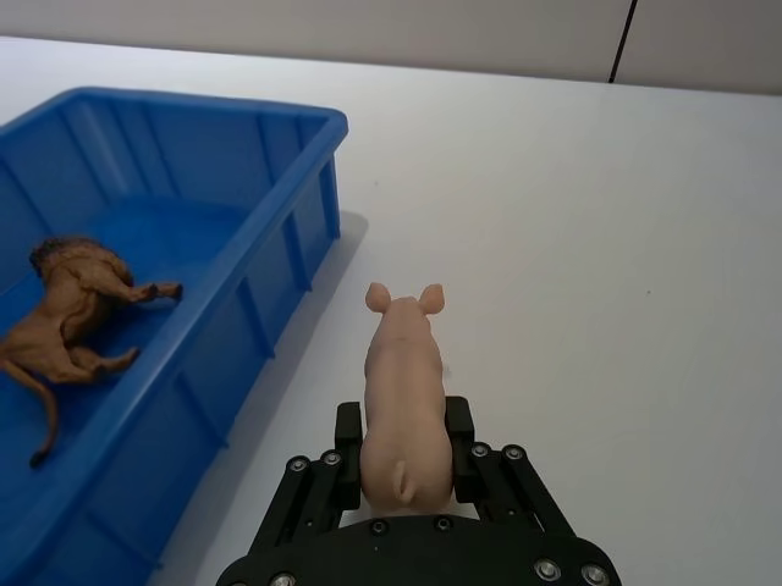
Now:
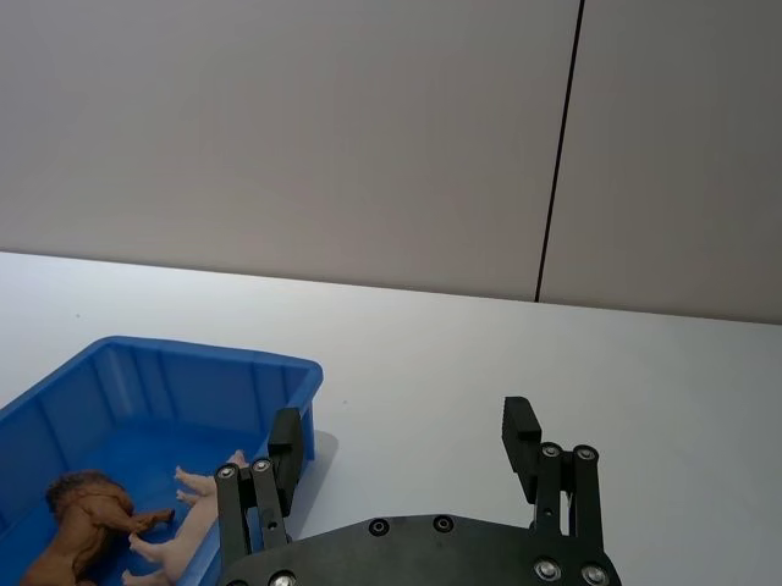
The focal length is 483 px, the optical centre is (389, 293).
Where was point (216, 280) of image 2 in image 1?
[220, 60]
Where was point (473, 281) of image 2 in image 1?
[531, 57]
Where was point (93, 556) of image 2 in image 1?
[86, 321]
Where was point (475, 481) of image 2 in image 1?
[533, 265]
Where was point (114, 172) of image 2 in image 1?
out of view
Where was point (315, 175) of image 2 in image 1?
out of view
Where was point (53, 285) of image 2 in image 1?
[29, 65]
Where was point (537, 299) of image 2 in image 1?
[611, 80]
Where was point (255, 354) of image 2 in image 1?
[263, 104]
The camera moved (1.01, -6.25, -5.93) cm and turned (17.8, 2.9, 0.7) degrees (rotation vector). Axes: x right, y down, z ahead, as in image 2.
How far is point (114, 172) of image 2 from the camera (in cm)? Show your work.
Match in image 1: out of view, so can't triangulate
Estimated depth ≈ 59.0 cm
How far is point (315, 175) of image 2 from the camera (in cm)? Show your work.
Match in image 1: out of view, so can't triangulate
Estimated depth ≈ 54.8 cm
